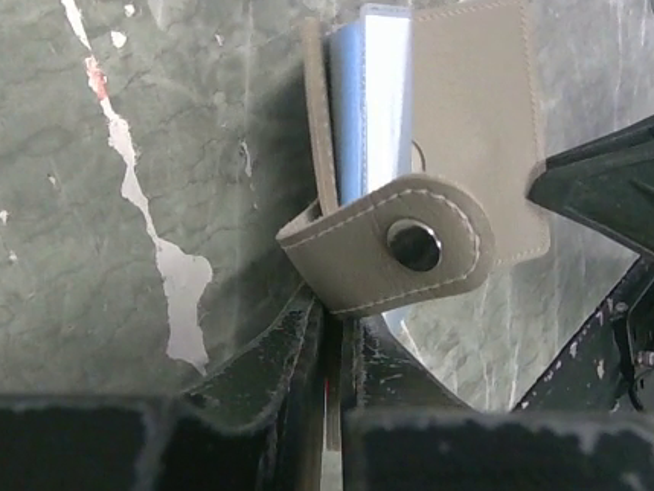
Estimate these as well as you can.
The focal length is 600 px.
Along the viewing direction, how far away is the point at [598, 403]?
=> 35.3 centimetres
Along the viewing direction, how far away is the point at [479, 73]?
=> 21.0 centimetres
Along the viewing direction, how far away is the point at [188, 380]?
=> 16.7 centimetres
Along the viewing direction, how far away is the point at [3, 374]?
=> 13.6 centimetres
Along the viewing direction, how far away is the point at [29, 255]?
=> 13.9 centimetres
Along the viewing direction, how far away is the point at [291, 339]?
=> 10.9 centimetres
distance from camera to the point at [505, 383]?
=> 28.2 centimetres
